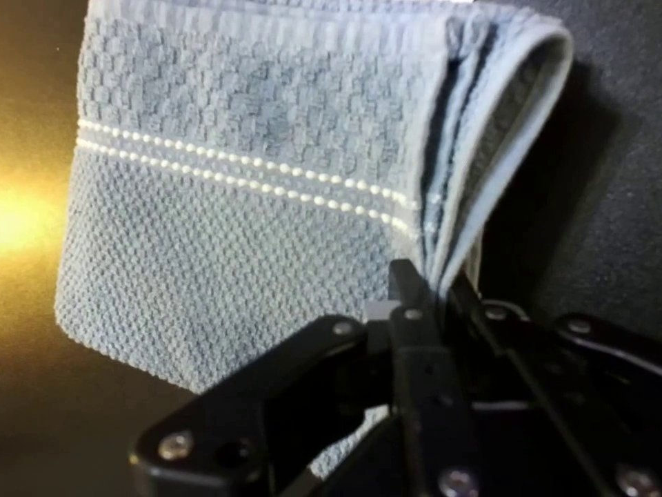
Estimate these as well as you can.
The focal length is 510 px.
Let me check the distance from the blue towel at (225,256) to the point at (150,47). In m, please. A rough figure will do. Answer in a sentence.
The segment joining the blue towel at (225,256) and the point at (150,47) has a length of 0.10 meters.

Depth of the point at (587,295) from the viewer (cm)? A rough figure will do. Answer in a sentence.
The distance between the lens and the point at (587,295) is 17 centimeters.

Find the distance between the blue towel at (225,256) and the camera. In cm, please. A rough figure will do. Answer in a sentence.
The z-distance from the camera to the blue towel at (225,256) is 21 centimeters.

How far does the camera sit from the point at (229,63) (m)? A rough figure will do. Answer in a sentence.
The range from the camera to the point at (229,63) is 0.20 meters.

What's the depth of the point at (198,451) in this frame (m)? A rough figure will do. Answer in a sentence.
From the lens, the point at (198,451) is about 0.08 meters away.

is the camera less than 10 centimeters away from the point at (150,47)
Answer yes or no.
no

